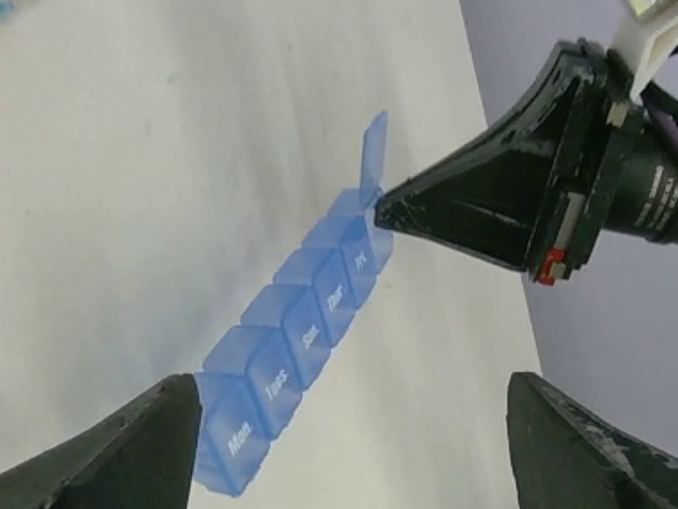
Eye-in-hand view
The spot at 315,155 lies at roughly 45 centimetres from the camera.
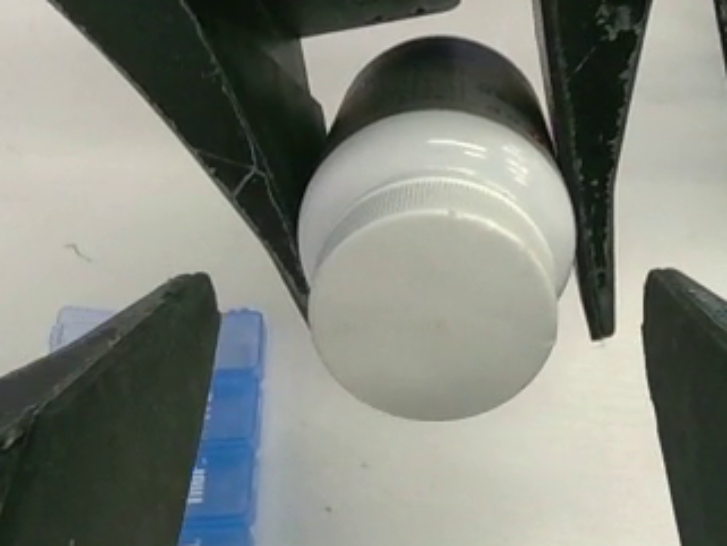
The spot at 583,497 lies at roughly 33 centimetres from the camera.
